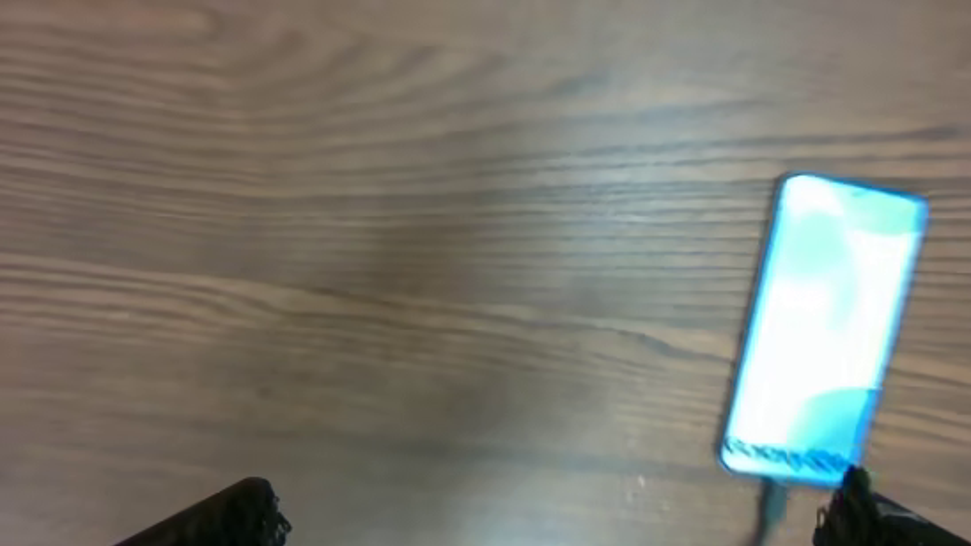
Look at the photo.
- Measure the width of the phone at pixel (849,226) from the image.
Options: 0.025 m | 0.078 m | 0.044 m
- 0.078 m
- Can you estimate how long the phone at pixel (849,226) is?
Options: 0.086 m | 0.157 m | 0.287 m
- 0.157 m
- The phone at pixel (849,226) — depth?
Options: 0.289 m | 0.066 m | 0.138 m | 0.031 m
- 0.289 m
